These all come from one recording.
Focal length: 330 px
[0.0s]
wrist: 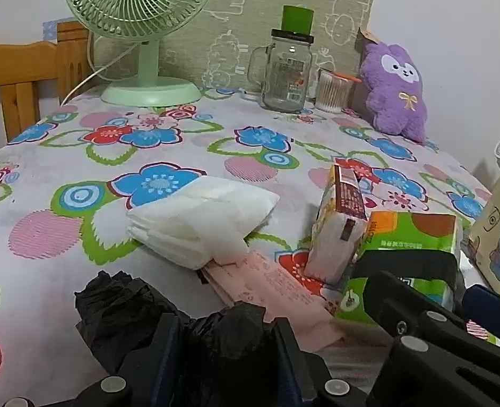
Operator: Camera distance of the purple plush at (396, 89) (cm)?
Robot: 55.1 centimetres
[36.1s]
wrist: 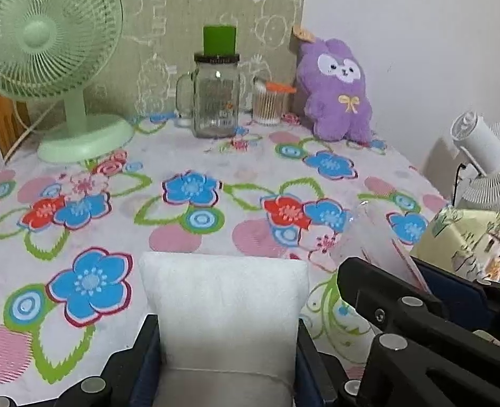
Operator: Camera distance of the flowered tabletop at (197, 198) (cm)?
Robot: 39.0 centimetres
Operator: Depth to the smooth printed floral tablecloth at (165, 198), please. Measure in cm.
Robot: 38.7 centimetres
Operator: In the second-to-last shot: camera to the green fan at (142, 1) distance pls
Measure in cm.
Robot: 36.3 centimetres
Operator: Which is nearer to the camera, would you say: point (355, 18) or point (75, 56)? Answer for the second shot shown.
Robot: point (75, 56)
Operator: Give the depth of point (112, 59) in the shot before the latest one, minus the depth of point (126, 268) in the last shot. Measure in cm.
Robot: 30.9 centimetres
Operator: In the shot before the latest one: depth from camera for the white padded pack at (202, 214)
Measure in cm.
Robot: 18.9 centimetres
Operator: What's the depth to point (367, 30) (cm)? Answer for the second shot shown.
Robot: 61.6 centimetres
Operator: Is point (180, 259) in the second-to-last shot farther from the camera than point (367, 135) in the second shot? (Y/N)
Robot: N
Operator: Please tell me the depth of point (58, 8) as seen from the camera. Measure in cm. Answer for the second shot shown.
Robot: 29.3 centimetres
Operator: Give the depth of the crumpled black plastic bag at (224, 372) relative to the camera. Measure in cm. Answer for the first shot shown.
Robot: 9.6 centimetres
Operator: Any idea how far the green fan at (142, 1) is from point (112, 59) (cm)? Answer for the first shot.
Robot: 27.4 centimetres
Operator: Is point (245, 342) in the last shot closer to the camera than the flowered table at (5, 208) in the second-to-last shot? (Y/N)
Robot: Y
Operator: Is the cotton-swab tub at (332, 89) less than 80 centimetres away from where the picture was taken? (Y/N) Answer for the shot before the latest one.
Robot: Y
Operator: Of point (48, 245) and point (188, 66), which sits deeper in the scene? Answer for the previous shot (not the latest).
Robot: point (188, 66)
